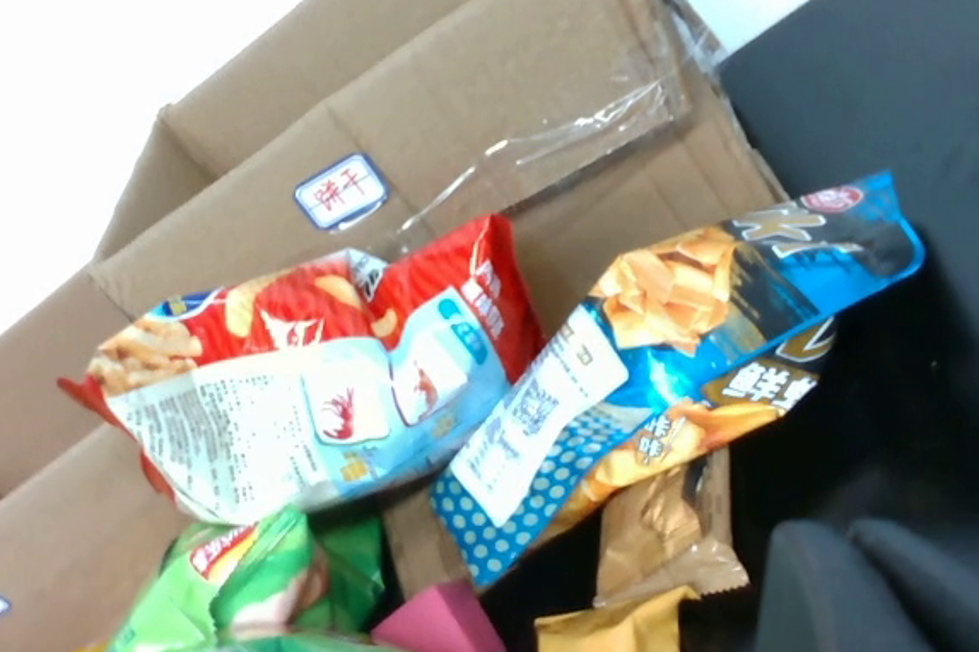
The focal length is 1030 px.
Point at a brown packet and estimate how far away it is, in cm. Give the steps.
Position in the image: (665, 538)
Edge pixels: (602, 539), (731, 519)
Span in the image = sqrt((731 - 602)**2 + (539 - 519)**2) = 131 px
True span ~ 4.8 cm
Depth = focal length * true span / span in the image = 1030 * 4.8 / 131 = 37.7 cm
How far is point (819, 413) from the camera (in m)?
0.400
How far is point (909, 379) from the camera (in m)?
0.385
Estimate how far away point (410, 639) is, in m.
0.431
